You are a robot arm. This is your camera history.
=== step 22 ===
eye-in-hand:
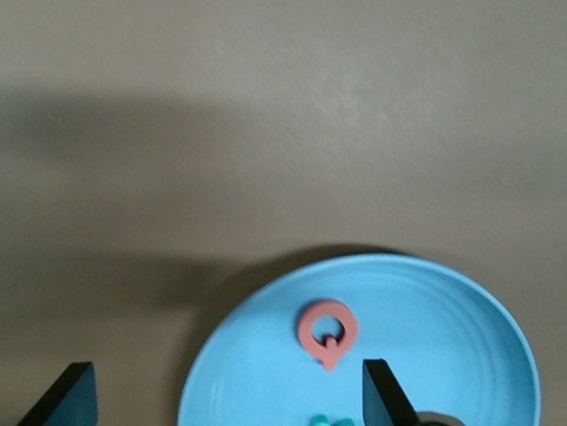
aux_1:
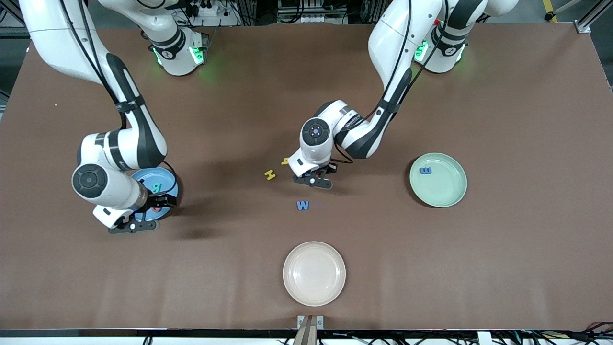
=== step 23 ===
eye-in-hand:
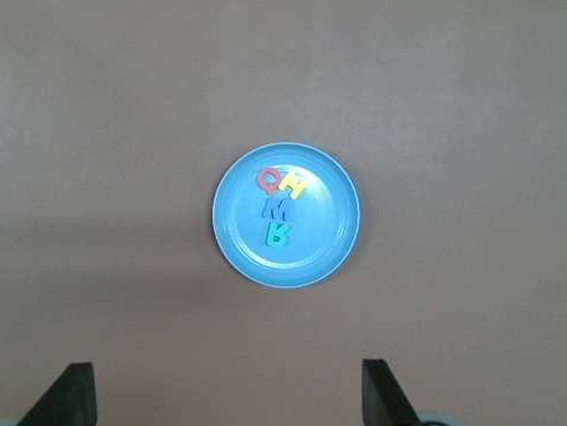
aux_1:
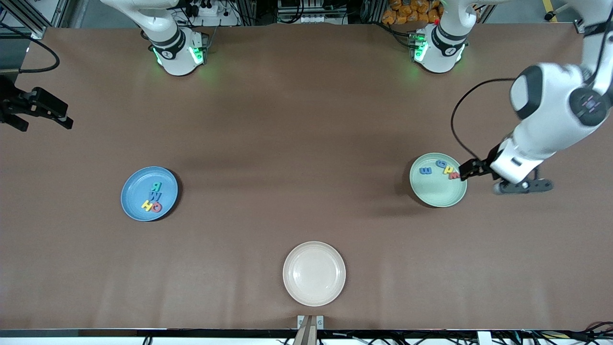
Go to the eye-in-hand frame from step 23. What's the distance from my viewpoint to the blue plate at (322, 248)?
Around 634 millimeters.
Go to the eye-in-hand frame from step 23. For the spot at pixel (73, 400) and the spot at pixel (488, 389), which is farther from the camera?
The spot at pixel (488, 389).
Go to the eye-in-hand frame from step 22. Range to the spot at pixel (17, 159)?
Around 218 millimeters.
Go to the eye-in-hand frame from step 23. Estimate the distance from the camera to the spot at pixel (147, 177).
Around 624 millimeters.
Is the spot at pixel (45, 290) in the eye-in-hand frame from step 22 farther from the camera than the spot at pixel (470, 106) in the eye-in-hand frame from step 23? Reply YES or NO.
NO.
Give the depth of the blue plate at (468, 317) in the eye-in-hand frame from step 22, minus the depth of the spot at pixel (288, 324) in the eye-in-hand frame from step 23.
-393 millimeters.
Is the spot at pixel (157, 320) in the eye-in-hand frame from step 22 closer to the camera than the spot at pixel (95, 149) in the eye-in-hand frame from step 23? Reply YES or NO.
YES.
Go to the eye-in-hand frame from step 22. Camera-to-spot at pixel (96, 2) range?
Around 208 millimeters.
